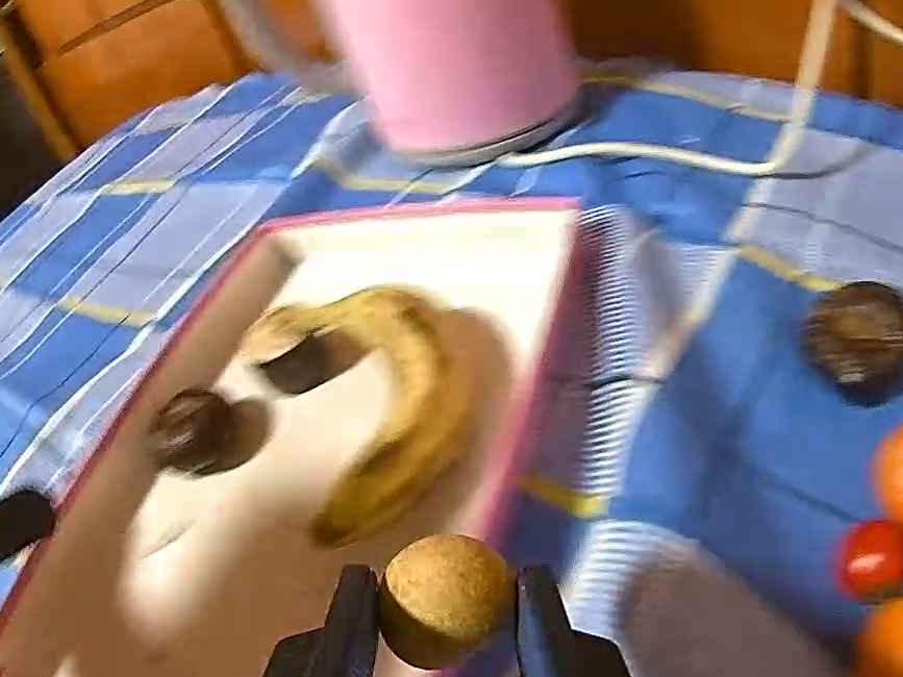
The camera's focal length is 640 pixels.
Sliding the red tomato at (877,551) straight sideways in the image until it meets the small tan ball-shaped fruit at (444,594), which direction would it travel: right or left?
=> Left.
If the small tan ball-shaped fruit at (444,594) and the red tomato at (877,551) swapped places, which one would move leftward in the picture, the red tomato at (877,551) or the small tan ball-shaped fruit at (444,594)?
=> The red tomato.
